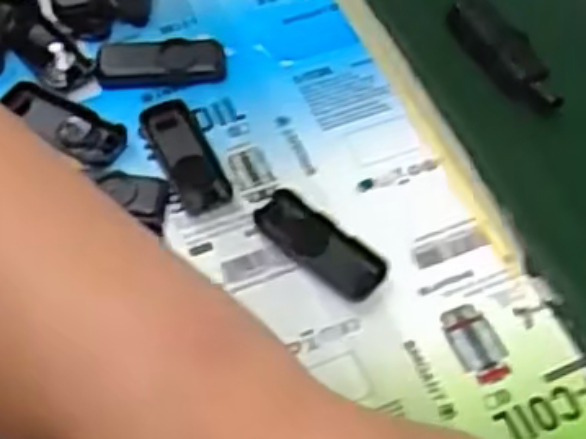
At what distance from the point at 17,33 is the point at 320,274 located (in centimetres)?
14.2

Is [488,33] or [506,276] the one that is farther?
[488,33]

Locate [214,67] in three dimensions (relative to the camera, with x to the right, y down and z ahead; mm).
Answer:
(-28, -54, 352)

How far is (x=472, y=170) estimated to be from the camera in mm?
341

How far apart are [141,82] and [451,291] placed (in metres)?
0.132

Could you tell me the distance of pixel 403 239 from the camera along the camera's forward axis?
31.7cm

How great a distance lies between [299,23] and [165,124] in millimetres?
70

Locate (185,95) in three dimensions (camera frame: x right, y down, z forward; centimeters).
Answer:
(-3.8, -4.3, 34.5)

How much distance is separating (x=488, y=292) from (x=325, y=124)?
0.085 meters

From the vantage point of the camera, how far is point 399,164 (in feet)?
1.098

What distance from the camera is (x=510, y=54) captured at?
0.371m

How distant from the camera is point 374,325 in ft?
0.984

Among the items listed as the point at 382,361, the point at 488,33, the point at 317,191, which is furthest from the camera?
the point at 488,33

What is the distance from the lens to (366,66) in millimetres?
359

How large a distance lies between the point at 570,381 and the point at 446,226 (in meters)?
0.065

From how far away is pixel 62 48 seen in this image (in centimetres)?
35.5

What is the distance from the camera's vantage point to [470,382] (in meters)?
0.290

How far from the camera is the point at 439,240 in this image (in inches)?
12.49

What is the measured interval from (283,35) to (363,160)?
0.065 metres

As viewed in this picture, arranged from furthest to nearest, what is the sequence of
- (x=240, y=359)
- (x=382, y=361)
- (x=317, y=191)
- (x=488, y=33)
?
(x=488, y=33)
(x=317, y=191)
(x=382, y=361)
(x=240, y=359)

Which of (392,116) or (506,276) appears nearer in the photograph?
(506,276)

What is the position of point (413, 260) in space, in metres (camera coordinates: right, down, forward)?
(0.039, 0.013, 0.313)

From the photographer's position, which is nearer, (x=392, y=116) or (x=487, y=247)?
(x=487, y=247)
